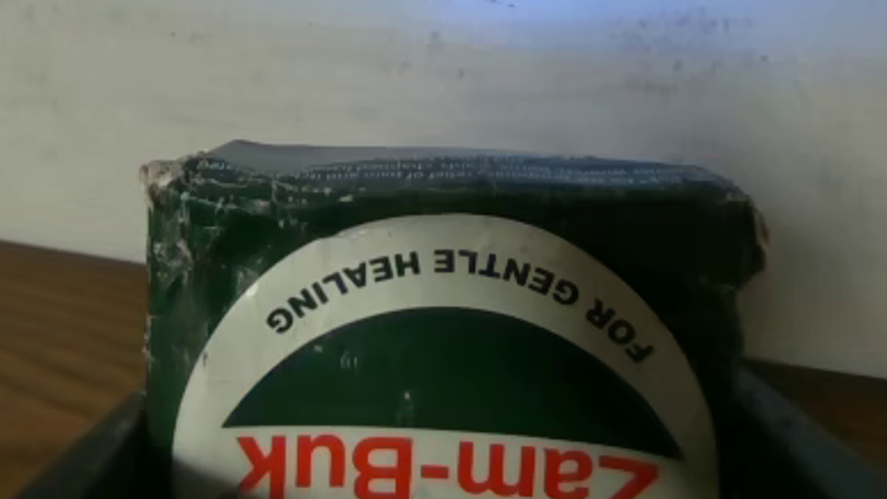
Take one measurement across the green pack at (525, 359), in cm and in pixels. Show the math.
Real size: about 5.9 cm
Edge pixels: (150, 356), (735, 361)
Size in the image = sqrt((735 - 150)^2 + (361 - 356)^2) = 585 px
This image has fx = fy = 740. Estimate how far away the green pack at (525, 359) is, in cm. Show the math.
Depth = focal length * real size / size in the image = 740 * 5.9 / 585 = 7.5 cm
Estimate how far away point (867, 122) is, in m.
0.167
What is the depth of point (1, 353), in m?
0.271
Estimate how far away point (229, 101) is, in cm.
21.8
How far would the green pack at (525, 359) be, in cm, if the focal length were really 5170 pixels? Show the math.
Depth = focal length * real size / size in the image = 5170 * 5.9 / 585 = 52.1 cm
